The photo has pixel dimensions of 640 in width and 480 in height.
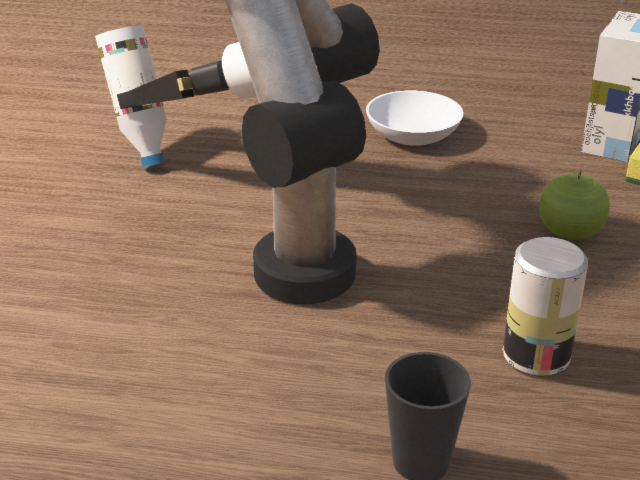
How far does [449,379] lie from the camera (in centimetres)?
83.0

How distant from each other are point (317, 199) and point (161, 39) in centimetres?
78.5

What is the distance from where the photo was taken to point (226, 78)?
1171 millimetres

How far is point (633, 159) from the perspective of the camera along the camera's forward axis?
4.088ft

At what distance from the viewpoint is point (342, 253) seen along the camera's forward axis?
1.06 m

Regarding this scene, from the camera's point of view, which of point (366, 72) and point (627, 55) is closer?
point (366, 72)

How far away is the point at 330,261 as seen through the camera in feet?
3.44

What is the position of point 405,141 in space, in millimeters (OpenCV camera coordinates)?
(115, -132, 1319)

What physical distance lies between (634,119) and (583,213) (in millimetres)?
241

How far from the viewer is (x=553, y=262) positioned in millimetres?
895

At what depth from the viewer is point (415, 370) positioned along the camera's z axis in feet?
2.74

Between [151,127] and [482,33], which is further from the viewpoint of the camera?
[482,33]

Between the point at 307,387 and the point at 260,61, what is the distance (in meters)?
0.32

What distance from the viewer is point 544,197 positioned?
3.717ft

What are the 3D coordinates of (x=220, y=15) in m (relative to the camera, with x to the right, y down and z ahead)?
(-0.179, -0.404, 1.773)

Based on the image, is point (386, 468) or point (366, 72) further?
point (366, 72)

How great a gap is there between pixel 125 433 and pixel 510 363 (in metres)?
0.37
